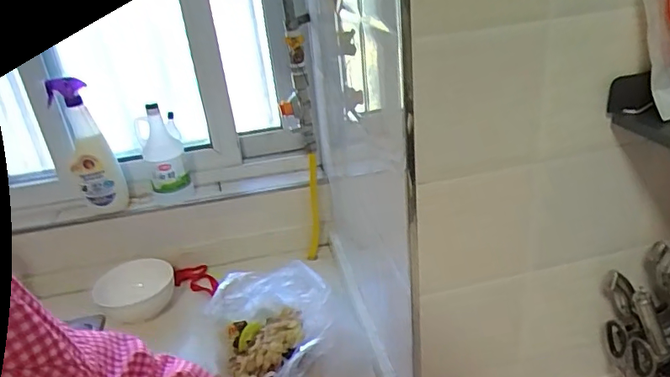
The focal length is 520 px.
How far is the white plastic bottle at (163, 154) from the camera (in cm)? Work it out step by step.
Edge pixels: (149, 103), (174, 193)
Real span ≈ 20.5 cm
Span in pixels = √((174 − 149)² + (193 − 103)²) = 93 px
Depth = focal length × real span ÷ span in pixels = 520 × 20.5 ÷ 93 = 114.6 cm
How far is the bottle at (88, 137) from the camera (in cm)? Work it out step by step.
Edge pixels: (58, 77), (114, 211)
Real span ≈ 31.2 cm
Span in pixels = √((114 − 58)² + (211 − 77)²) = 145 px
Depth = focal length × real span ÷ span in pixels = 520 × 31.2 ÷ 145 = 111.9 cm
